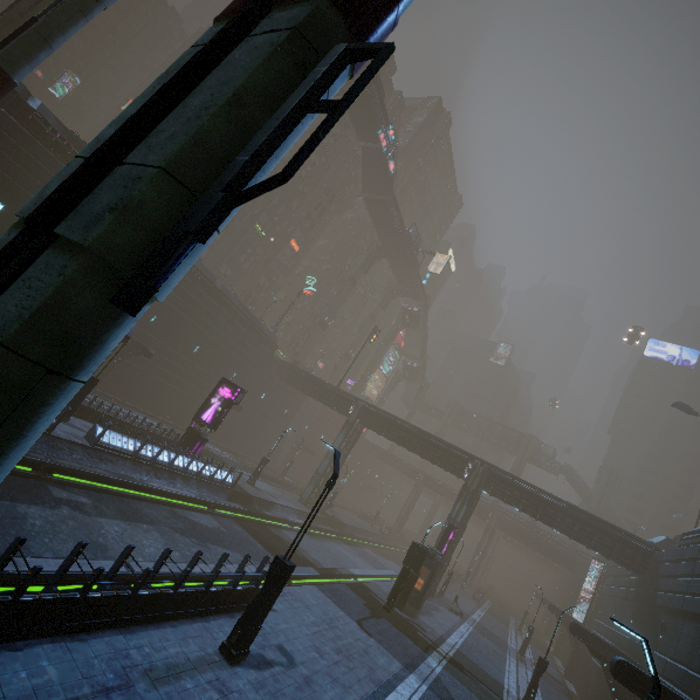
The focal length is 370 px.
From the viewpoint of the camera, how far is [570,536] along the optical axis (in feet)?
96.4

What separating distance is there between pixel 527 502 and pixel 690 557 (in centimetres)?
1101

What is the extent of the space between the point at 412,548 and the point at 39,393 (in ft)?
80.2

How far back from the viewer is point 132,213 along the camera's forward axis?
3084 millimetres

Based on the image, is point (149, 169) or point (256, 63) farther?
point (256, 63)

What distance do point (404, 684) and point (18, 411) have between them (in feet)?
54.4

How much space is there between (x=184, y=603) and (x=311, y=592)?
28.9 ft

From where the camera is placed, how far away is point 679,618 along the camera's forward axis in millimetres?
19347

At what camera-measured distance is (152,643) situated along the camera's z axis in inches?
324

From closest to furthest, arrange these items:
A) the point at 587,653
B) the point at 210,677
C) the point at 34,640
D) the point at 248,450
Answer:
the point at 34,640, the point at 210,677, the point at 587,653, the point at 248,450

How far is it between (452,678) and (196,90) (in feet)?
75.5

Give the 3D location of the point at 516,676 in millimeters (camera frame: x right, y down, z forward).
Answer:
(11086, 21638, 24611)

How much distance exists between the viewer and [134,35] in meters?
71.0

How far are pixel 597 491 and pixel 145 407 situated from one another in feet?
241

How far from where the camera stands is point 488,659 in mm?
24142

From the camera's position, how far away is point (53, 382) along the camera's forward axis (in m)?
2.99

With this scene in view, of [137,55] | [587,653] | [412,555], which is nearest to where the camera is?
[412,555]

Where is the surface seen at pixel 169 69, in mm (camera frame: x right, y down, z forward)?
(-2175, -3376, 4555)

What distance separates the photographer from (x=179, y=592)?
925 cm

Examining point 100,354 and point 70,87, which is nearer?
point 100,354

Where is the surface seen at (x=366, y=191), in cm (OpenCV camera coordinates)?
(243, -2234, 5290)

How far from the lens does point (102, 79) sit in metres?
69.9

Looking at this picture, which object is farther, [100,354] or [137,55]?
[137,55]
